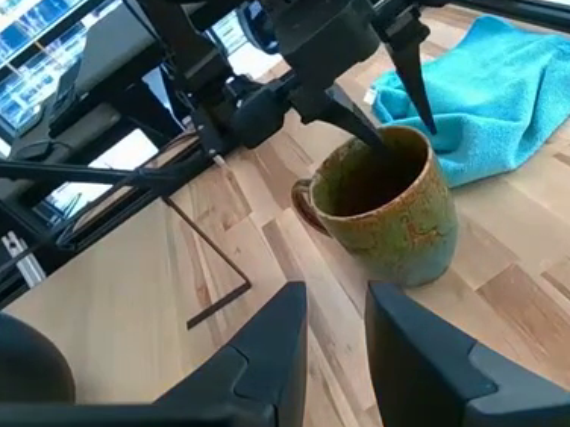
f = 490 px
### If this photo were printed as a transparency, would the mug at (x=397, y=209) appear on the left or right when viewed face-up?
right

### Where, right or left, would the turquoise cloth at (x=508, y=82) be in a top-bottom flipped copy of the picture?
right

